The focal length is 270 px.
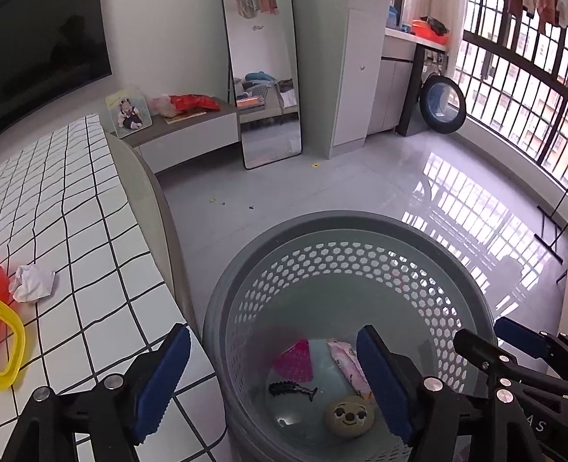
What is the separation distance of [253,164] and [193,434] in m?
1.57

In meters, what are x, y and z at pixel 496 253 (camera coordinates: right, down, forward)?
(1.277, 0.094, 1.264)

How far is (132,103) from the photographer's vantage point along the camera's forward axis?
44.06 inches

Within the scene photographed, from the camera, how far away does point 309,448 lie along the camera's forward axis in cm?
30.3

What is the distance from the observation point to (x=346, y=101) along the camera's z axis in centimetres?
147.5

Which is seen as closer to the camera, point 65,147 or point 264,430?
point 264,430

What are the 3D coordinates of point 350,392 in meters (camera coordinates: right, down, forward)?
(0.109, 0.251, 0.366)

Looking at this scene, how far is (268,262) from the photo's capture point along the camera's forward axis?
0.27 metres

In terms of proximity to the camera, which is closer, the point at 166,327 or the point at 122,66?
the point at 166,327

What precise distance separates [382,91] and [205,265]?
65.55 inches

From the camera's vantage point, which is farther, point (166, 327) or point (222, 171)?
point (222, 171)

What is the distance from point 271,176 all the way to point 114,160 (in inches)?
50.14

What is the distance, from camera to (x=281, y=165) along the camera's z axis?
163.3cm

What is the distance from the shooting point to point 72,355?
0.14m

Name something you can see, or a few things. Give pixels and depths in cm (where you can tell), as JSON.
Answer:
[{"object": "white grid-patterned cloth", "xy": [96, 244], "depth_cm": 20.9}, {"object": "crumpled white paper", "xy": [32, 283]}]

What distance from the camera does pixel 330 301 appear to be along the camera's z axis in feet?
1.21

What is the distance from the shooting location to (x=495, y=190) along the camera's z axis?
1754 millimetres

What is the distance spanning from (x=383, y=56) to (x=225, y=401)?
1979 mm
